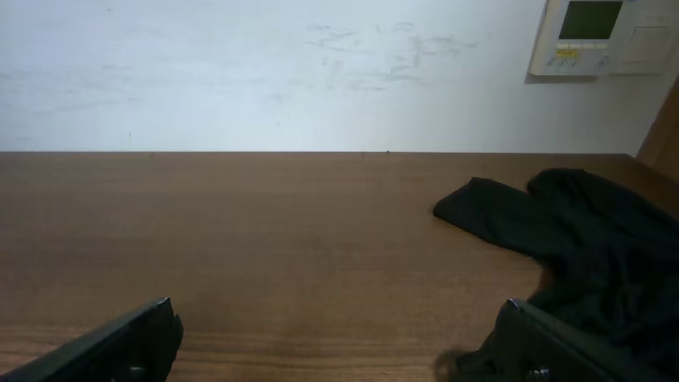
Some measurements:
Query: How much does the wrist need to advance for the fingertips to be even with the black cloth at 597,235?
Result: 266 millimetres
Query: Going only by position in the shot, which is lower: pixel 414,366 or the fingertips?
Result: pixel 414,366
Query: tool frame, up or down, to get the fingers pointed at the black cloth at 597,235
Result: down
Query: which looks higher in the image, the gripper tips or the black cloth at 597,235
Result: the black cloth at 597,235
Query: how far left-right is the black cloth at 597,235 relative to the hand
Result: 299 millimetres right
